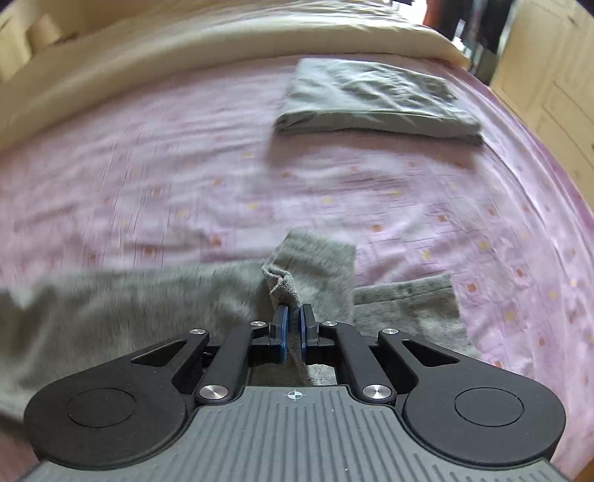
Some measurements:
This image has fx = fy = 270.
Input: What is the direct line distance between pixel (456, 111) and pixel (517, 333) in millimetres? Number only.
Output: 326
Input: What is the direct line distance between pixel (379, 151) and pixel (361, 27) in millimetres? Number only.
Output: 423
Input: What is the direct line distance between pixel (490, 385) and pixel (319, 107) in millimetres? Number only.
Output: 368
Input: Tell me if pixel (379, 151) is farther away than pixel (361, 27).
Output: nope
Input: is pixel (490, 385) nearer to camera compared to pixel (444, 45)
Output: yep
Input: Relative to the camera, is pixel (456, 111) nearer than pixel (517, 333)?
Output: nope
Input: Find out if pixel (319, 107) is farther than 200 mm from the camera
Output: yep
